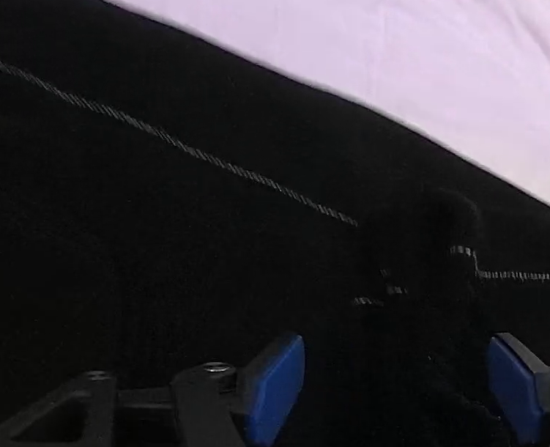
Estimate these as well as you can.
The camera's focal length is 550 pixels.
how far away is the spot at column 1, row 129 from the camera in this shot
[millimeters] 170 mm from the camera.
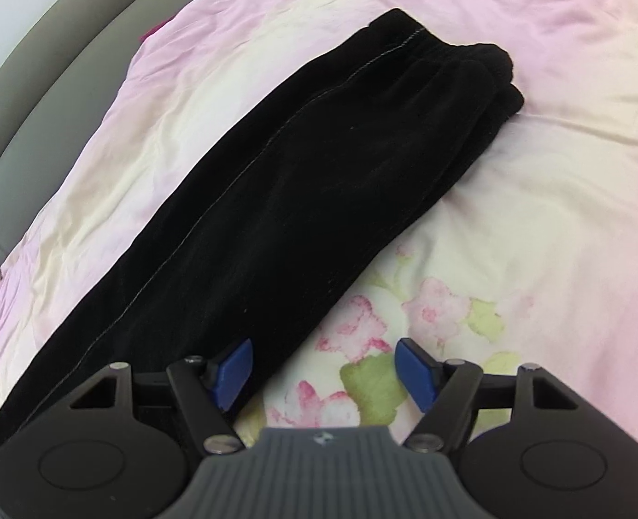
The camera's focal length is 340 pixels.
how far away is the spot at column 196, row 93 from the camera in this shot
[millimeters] 452 mm from the camera.
